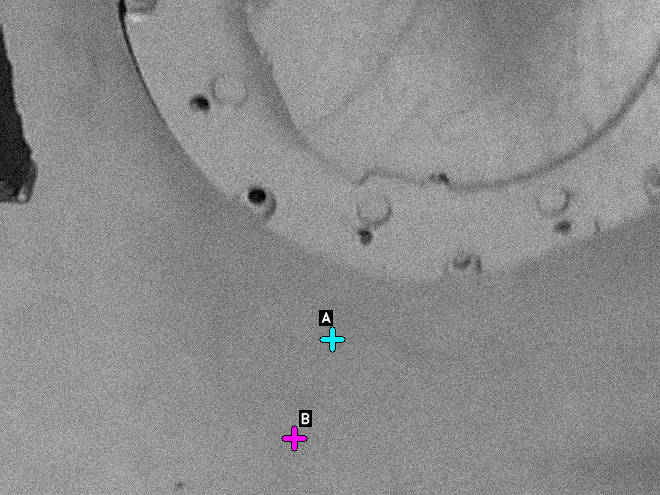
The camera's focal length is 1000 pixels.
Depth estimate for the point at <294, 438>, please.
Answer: Estimated at 0.229 meters.
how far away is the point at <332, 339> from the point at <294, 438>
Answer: Around 0.029 meters, point to point.
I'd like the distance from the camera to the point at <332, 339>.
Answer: The depth is 0.216 meters.
